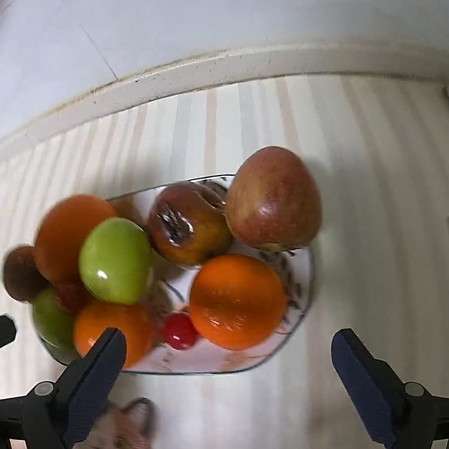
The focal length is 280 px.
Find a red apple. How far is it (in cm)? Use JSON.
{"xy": [275, 199], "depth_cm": 14.3}
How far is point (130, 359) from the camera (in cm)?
18.0
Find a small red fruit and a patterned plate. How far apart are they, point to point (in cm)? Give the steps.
Small red fruit: at (179, 331), depth ~ 19.2 cm
Patterned plate: at (301, 309), depth ~ 18.1 cm
Gap across the image ~ 8.6 cm
Depth gap = 19.2 - 18.1 = 1.1 cm
Distance = sqrt(gap across the image**2 + depth gap**2) = sqrt(8.6**2 + 1.1**2) = 8.7 cm
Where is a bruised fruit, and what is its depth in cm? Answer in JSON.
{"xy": [187, 228], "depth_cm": 17.1}
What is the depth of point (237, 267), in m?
0.165
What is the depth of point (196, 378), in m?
0.206
